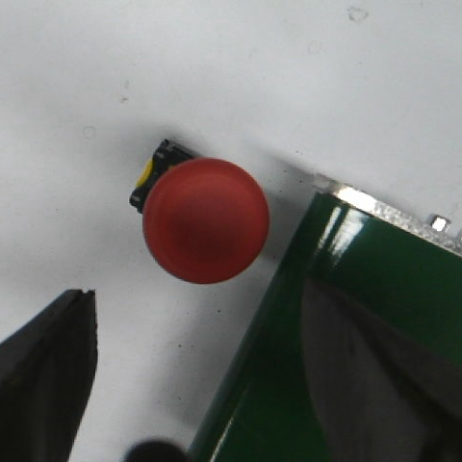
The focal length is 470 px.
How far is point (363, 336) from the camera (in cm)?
9.4
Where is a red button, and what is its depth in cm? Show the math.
Location: (207, 218)
Endpoints: (143, 221), (268, 221)
Span in the image = 268 − 143 = 125 px
Actual span ≈ 3.8 cm
Distance = focal length × actual span / span in the image = 470 × 3.8 / 125 = 14.3 cm
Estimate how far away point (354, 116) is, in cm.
21.8
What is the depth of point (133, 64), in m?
0.200
